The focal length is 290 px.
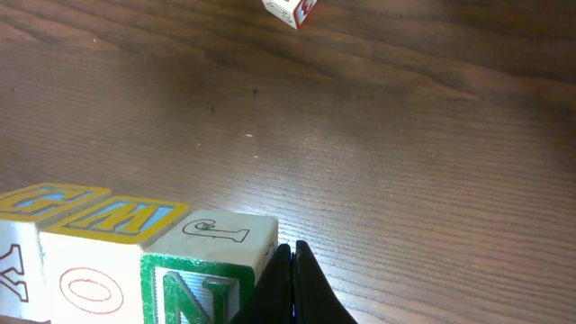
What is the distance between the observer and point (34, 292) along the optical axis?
0.262 ft

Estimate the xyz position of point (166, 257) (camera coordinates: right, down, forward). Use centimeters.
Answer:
(-2.9, 2.3, 7.0)

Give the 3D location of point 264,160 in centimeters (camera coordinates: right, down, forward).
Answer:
(-1.7, 0.0, 23.0)

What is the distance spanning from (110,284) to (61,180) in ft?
0.81

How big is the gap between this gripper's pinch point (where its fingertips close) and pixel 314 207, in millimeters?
131

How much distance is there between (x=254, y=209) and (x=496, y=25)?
218 mm

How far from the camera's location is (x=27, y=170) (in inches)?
10.60

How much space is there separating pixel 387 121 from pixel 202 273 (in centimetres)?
18.1

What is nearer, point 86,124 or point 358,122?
point 358,122

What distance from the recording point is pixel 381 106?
0.21 meters

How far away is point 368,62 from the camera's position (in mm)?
215

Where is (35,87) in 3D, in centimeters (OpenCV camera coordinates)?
(-23.0, -6.7, 26.6)

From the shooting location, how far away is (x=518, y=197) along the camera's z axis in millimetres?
200

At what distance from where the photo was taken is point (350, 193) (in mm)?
219

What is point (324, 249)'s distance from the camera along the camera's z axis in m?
0.22

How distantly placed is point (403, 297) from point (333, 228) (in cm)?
7.1

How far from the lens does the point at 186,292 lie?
7.1cm

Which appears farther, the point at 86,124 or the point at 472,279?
the point at 86,124

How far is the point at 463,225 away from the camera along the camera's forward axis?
20.6cm

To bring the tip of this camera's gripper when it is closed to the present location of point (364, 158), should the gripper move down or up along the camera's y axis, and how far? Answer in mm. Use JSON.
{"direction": "up", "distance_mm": 36}

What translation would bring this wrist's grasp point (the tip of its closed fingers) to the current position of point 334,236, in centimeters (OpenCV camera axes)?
(3.7, 2.2, 12.7)

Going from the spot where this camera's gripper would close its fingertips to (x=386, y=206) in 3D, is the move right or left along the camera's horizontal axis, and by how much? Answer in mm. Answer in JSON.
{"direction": "right", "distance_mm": 75}

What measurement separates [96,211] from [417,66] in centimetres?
21.2

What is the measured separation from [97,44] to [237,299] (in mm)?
275

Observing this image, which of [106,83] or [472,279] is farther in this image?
[106,83]
